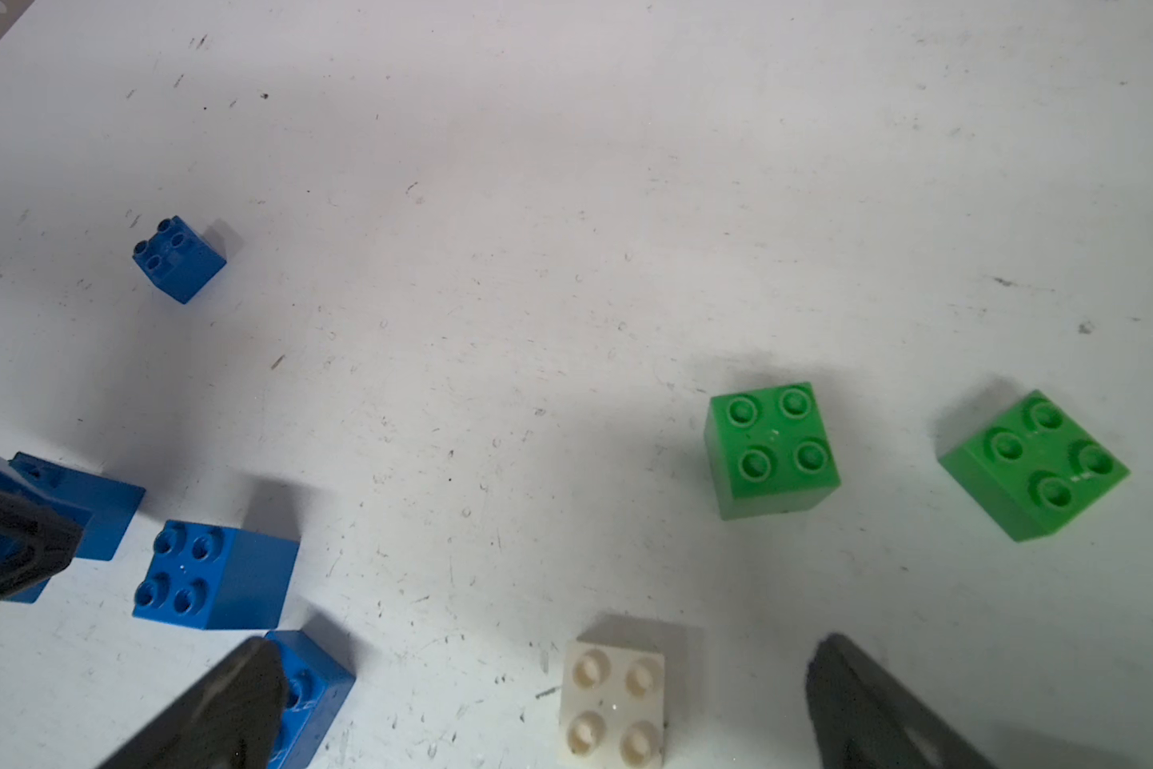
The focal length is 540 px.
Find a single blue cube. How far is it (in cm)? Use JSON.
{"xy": [180, 258], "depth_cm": 28.4}
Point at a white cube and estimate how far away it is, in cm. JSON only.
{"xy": [617, 706], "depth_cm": 16.4}
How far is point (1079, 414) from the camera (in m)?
0.188
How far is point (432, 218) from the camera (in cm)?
28.5
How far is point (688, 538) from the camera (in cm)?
19.8
